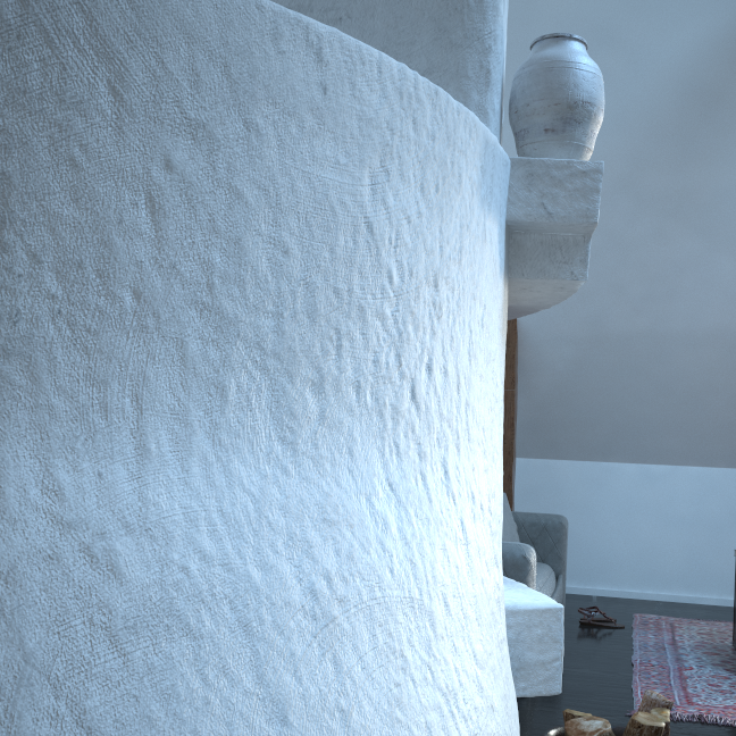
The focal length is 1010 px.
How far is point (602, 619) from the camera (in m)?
5.860
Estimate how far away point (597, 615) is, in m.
6.021
